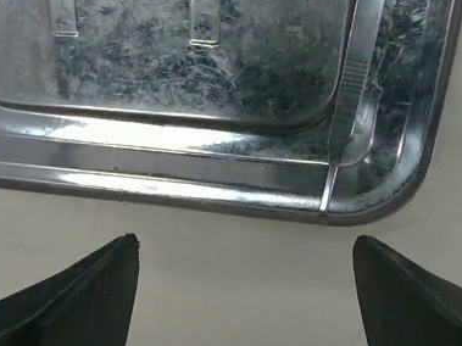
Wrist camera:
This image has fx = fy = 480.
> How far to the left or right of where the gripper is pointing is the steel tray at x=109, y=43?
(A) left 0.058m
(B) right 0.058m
A
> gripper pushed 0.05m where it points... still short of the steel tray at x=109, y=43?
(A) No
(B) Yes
B
